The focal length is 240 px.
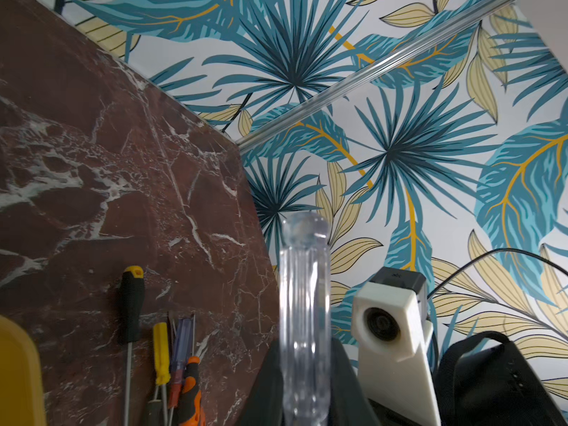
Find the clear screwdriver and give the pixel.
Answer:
(305, 295)

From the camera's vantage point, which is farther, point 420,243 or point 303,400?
point 420,243

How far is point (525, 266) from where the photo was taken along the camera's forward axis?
55.3 cm

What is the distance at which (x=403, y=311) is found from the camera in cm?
11.9

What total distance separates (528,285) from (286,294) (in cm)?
78.5

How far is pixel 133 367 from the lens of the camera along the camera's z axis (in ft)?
1.01

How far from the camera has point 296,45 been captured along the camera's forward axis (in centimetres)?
61.6

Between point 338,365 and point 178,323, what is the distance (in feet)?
1.24

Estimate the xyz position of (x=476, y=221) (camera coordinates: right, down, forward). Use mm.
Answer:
(526, 21, 604)

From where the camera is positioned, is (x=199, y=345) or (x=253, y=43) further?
(x=253, y=43)

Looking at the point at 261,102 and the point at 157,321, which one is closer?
the point at 157,321

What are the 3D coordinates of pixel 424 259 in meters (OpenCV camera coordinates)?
(0.401, 0.123, 0.644)

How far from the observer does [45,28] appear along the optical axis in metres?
0.37

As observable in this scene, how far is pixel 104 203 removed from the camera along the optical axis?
353 millimetres

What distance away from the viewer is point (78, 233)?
1.020 feet

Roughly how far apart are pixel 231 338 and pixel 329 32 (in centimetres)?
71.8

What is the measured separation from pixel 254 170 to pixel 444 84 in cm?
67.0

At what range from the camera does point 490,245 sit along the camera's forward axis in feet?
1.92
